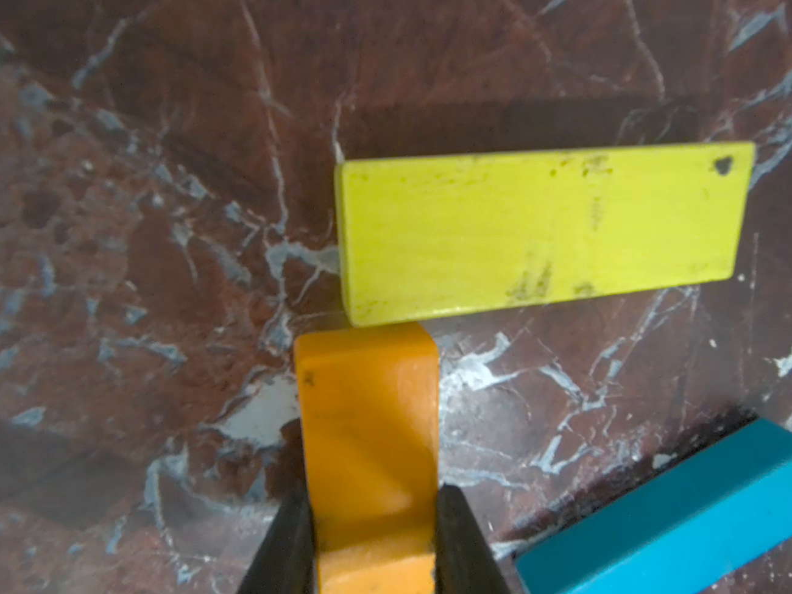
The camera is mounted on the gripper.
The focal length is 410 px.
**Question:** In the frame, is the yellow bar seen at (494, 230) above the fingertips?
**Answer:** Yes

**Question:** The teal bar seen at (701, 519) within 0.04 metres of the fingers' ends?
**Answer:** No

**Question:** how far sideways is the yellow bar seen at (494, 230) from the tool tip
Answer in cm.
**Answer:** right: 2.3

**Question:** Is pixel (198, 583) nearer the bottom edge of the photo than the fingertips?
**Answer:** Yes

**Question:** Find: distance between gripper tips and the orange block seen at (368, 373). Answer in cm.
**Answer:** 3.6

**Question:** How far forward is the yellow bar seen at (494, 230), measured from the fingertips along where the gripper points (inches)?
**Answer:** 0.5

